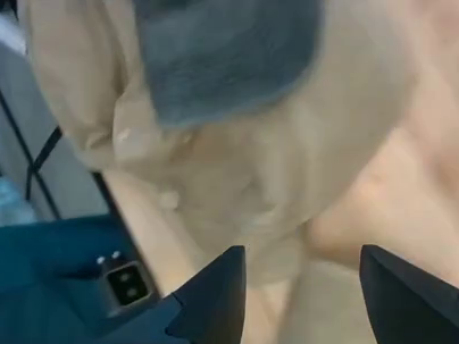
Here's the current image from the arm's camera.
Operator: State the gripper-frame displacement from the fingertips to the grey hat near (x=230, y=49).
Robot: Left: 0.038 m, up: 0.065 m, forward: 0.143 m
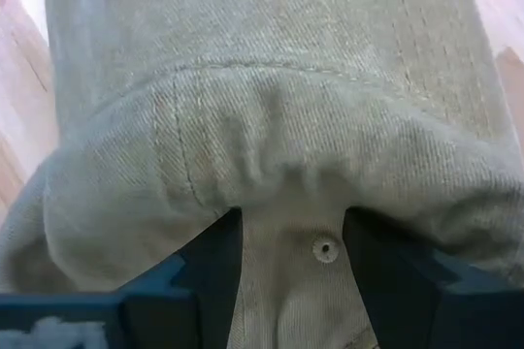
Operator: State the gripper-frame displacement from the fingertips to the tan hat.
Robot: Left: 0.005 m, up: 0.044 m, back: 0.021 m
